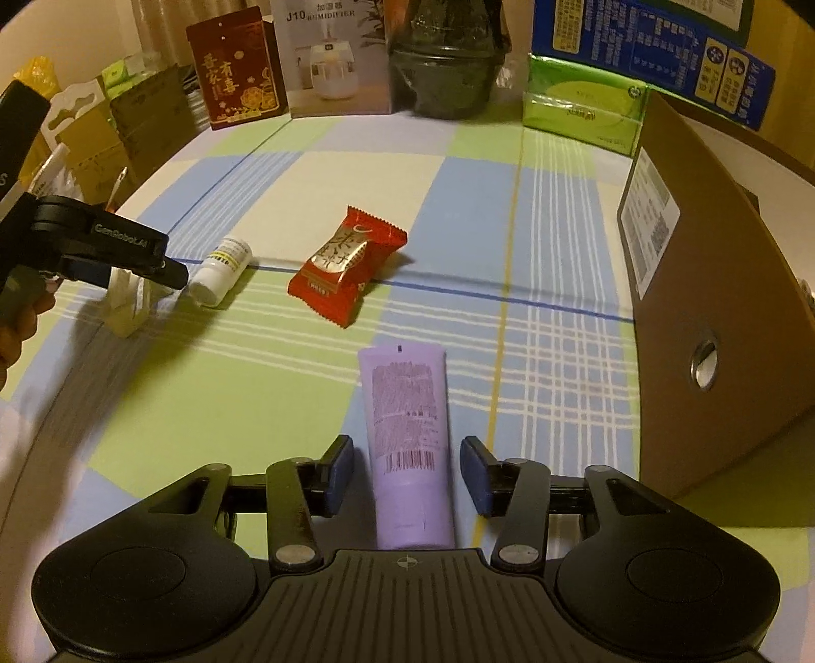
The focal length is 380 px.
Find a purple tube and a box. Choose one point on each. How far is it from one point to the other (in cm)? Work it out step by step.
Purple tube: at (403, 378), depth: about 15.3 cm
Box: at (573, 100), depth: about 30.8 cm
Difference in the image plane: about 32.9 cm
Depth difference = 30.8 - 15.3 = 15.5 cm
Straight-line distance = sqrt(difference in the image plane^2 + depth difference^2) = sqrt(32.9^2 + 15.5^2) = 36.4 cm
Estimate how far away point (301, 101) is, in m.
0.38
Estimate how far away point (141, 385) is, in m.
0.19
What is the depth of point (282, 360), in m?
0.20
